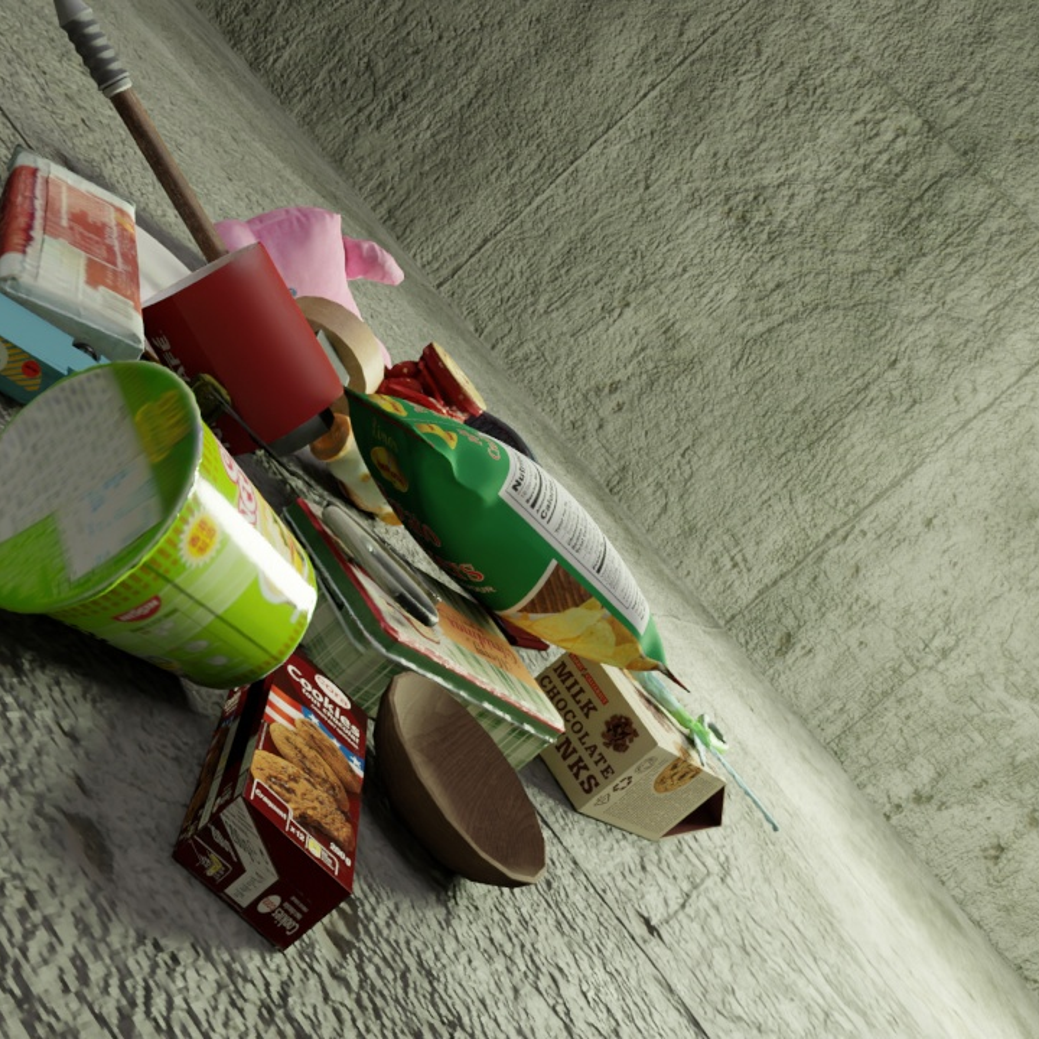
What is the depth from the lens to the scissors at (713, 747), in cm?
95.2
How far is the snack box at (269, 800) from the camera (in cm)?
50.0
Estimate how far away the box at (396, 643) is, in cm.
74.1
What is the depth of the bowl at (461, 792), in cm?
62.9
